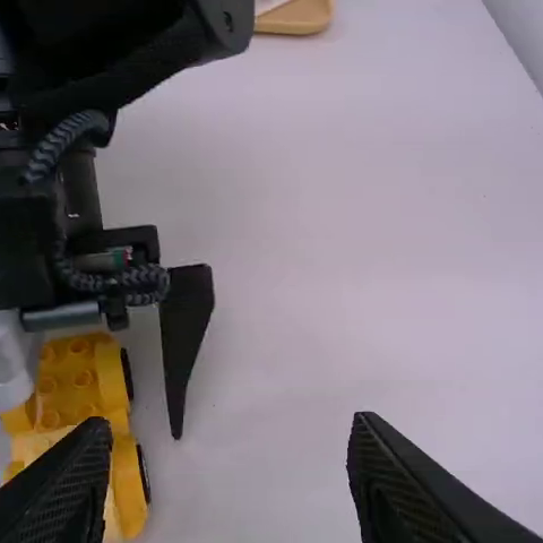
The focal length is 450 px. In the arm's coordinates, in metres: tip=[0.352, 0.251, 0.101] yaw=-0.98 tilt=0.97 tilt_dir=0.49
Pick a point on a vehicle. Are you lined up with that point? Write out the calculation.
Vehicle: at (76, 385)
Spot straight below the gripper: (194, 488)
Offset right in the image ≈ -0.058 m
Offset up in the image ≈ 0.040 m
Image right, in the arm's axes = (cos(yaw), sin(yaw)) = (cos(-0.98), sin(-0.98)) = (0.557, -0.830)
Image up, in the arm's axes = (-sin(yaw), cos(yaw)) = (0.830, 0.557)
Move = offset right · image right + offset up · image up = -0.058 · (0.557, -0.830) + 0.040 · (0.830, 0.557) = (0.001, 0.070) m
New position = tip + move = (0.352, 0.251) + (0.001, 0.070) = (0.353, 0.321) m
Distance to move = √(0.001² + 0.070²) = 0.070 m
Lined up (within 0.02 m)? 0.070 ≥ 0.02, so no
